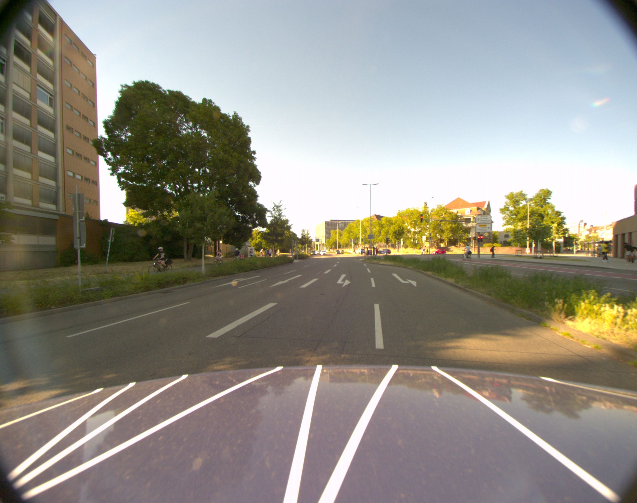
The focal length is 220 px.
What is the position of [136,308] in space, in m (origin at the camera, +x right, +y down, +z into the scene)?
(-6.06, 1.80, 7.39)

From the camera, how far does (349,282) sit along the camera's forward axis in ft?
37.7

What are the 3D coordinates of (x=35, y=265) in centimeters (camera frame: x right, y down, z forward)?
(-2348, 94, 1849)

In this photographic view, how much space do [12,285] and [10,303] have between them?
7.31 meters

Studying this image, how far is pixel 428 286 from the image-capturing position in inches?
373

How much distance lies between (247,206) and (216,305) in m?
20.1

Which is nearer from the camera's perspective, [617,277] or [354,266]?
[617,277]

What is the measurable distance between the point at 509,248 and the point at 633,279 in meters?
81.2

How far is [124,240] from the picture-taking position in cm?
2556

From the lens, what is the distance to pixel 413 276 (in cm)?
1293

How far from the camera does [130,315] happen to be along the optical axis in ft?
21.7

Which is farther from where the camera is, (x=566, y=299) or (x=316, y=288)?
(x=316, y=288)

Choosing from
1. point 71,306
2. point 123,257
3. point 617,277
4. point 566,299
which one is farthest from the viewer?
point 123,257

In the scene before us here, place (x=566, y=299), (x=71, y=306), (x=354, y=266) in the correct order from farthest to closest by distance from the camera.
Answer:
(x=354, y=266), (x=71, y=306), (x=566, y=299)

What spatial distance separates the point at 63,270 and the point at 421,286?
24.2 m

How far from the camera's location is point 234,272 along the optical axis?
16.0 metres

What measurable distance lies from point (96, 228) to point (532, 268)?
41.2 m

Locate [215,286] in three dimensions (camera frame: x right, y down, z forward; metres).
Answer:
(-5.48, 1.72, 11.81)

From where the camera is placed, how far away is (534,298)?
531 centimetres

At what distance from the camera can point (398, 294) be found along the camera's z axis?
8.27 metres

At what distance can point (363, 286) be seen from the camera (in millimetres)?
10030

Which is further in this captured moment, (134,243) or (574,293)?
(134,243)

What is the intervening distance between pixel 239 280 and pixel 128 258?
21.6 meters
